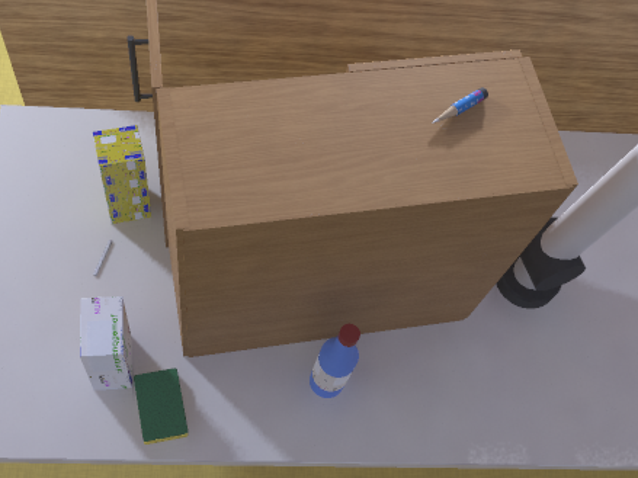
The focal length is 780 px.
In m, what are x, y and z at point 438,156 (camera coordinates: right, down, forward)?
(0.151, -0.105, 1.015)

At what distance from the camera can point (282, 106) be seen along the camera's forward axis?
101.8cm

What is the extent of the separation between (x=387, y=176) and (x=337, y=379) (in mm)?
385

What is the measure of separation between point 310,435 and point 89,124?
0.731 m

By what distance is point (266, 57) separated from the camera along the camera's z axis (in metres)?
1.627

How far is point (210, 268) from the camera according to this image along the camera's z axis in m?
1.019

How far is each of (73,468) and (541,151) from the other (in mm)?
1472

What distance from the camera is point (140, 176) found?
1.301 m

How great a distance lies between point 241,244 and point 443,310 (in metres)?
0.498

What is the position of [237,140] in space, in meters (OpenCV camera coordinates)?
(-0.102, -0.124, 0.985)

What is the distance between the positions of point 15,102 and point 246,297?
5.407 feet

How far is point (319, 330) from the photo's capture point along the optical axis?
1319 millimetres

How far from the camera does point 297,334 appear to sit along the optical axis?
1.318 m

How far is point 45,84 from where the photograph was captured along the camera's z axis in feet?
5.486

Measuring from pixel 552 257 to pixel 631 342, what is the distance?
10.27 inches

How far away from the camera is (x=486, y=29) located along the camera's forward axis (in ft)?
5.200

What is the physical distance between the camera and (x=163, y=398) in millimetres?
1247

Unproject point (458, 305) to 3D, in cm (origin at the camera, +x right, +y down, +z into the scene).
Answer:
(23.7, 11.4, 134.4)
